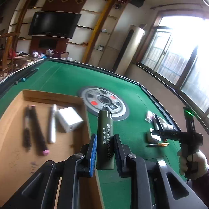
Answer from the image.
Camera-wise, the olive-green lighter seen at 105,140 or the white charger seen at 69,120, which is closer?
olive-green lighter
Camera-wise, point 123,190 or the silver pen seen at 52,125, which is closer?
point 123,190
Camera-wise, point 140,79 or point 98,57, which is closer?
point 140,79
